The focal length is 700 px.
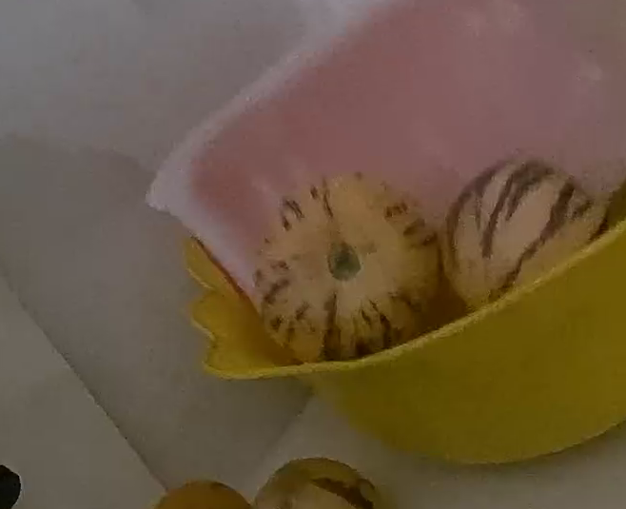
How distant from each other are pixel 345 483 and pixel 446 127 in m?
0.12

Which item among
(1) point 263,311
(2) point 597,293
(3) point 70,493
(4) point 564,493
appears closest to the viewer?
(2) point 597,293

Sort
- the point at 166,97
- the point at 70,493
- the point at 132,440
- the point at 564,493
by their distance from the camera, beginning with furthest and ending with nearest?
the point at 166,97 > the point at 132,440 > the point at 70,493 > the point at 564,493

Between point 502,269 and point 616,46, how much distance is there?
3.55 inches

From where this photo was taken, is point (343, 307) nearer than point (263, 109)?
Yes

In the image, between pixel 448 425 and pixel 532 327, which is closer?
pixel 532 327

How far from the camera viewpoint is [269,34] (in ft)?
1.11

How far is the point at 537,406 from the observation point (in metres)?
0.19

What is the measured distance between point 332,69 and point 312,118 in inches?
0.77

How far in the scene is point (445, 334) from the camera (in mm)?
158

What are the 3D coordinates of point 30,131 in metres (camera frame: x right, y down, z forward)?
(-0.105, -0.049, 0.252)

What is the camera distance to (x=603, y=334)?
0.18 metres

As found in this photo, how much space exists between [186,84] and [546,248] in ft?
0.63

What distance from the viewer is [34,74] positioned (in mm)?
254

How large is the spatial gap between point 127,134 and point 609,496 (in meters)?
0.23

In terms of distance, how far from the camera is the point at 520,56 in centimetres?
21.9

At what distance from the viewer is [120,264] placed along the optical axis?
10.85 inches

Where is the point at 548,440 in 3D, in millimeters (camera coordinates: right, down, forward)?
(73, 55, 206)

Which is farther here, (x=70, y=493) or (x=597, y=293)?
(x=70, y=493)

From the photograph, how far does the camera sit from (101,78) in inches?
10.84

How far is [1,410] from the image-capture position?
9.10 inches

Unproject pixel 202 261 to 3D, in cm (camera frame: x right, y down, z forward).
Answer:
(-4.4, 0.2, 28.4)

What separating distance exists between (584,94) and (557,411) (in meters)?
0.10
